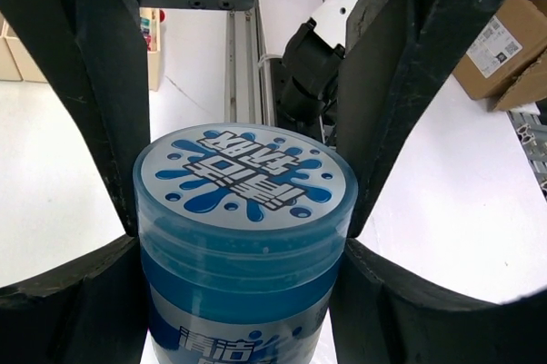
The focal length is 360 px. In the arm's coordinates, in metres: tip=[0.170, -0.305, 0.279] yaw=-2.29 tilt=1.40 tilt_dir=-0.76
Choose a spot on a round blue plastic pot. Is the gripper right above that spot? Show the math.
Round blue plastic pot: pixel (244, 205)
Spot straight below the gripper: (241, 231)
Offset right in the image: about -0.011 m
Offset up in the image: about -0.018 m (measured parallel to the ground, though from here the point appears above the landing spot)
Image right, in the arm's axes = (cos(yaw), sin(yaw)) = (cos(-2.29), sin(-2.29)) = (-0.659, -0.752)
Image up, in the arm's axes = (-sin(yaw), cos(yaw)) = (0.752, -0.659)
Move = offset right * image right + offset up * image up = -0.011 * (-0.659, -0.752) + (-0.018) * (0.752, -0.659) = (-0.006, 0.020) m
Target = tip + move = (0.170, -0.305) + (-0.006, 0.020) = (0.164, -0.285) m
Distance to move = sqrt((-0.006)^2 + 0.020^2) = 0.021 m
Lined up (within 0.02 m)? 0.021 >= 0.02, so no
